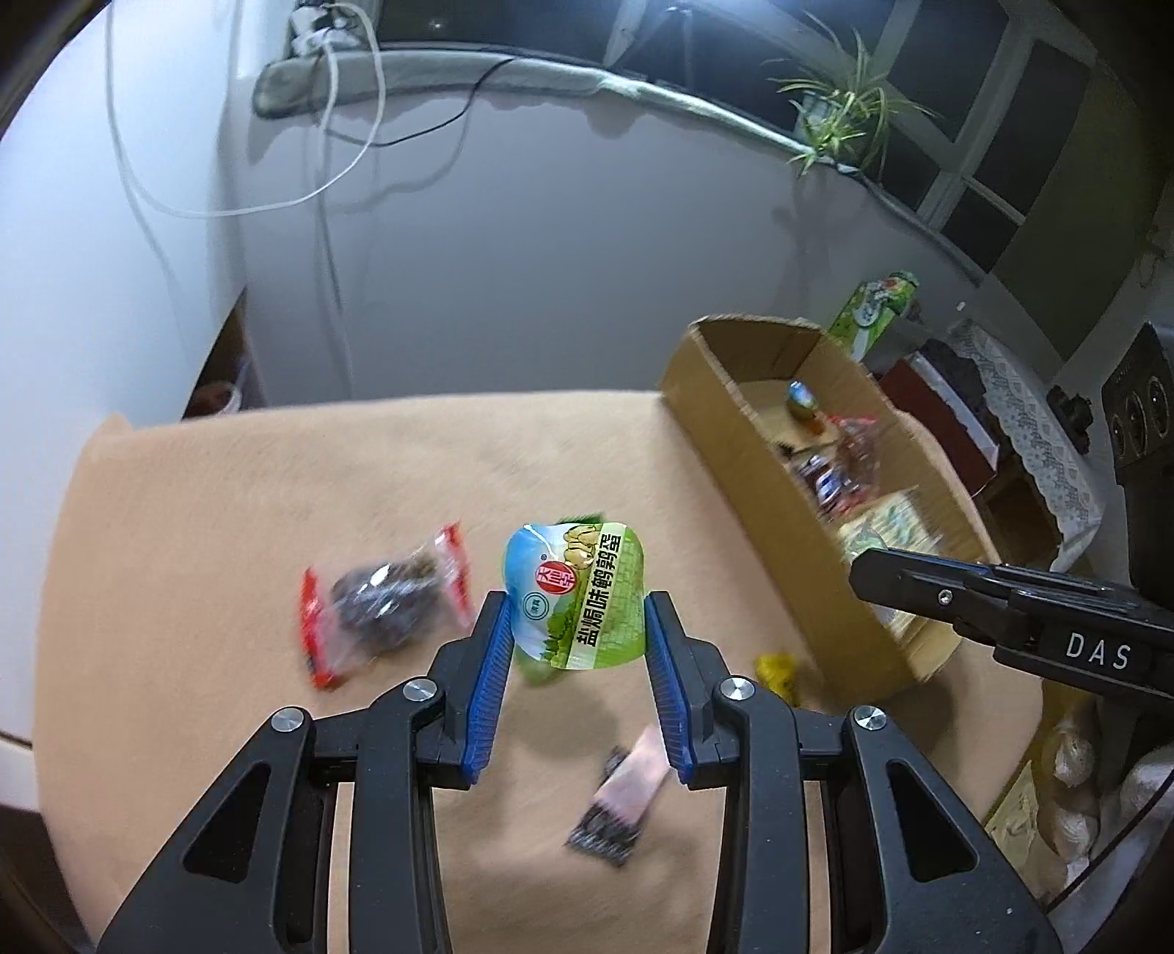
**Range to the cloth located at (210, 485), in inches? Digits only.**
7.5

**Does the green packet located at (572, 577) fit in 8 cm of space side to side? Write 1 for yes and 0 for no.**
1

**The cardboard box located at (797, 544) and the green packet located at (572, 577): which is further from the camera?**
cardboard box

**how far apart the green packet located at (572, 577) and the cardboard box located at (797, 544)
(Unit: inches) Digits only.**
6.4

